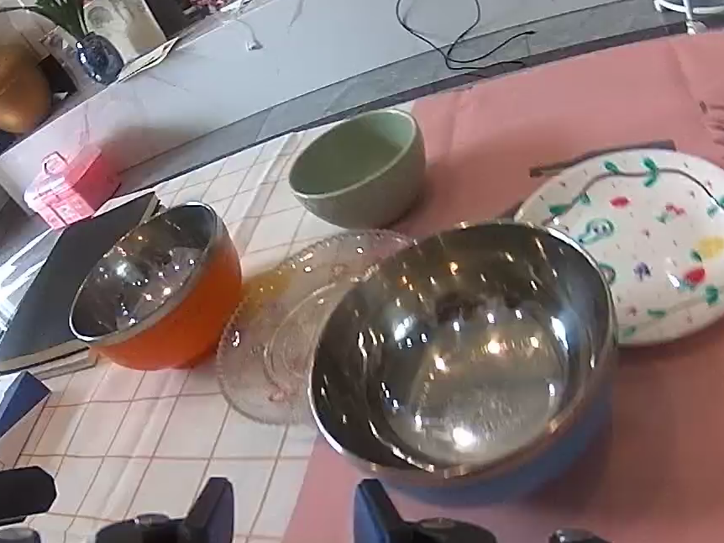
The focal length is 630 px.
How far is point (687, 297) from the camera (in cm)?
25.9
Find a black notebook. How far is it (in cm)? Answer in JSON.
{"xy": [39, 337], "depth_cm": 53.8}
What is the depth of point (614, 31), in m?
1.173
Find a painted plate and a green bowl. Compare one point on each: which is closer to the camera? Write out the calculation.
Painted plate: at (669, 227), depth ~ 28.9 cm
Green bowl: at (356, 193), depth ~ 38.1 cm
Depths: 28.9 < 38.1
Closer to the camera: painted plate
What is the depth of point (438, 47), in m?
1.510
